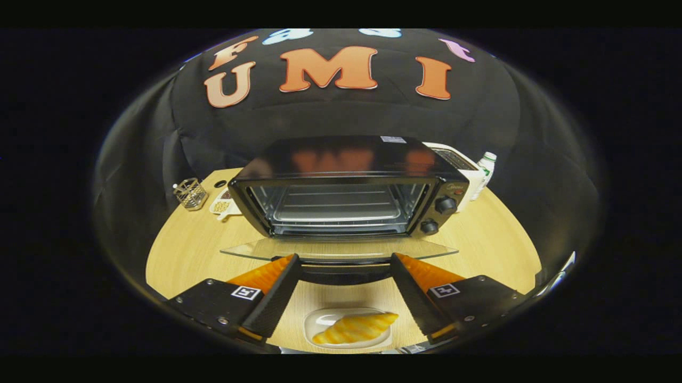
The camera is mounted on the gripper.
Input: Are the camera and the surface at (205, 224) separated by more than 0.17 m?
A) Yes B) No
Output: A
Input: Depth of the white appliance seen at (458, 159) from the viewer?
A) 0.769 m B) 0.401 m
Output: B
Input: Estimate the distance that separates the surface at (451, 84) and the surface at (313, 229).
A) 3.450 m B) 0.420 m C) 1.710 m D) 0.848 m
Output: D
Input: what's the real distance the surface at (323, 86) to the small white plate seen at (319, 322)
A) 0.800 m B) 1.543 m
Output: A
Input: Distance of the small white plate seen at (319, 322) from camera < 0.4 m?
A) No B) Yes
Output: B
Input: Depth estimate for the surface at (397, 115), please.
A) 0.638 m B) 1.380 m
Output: A
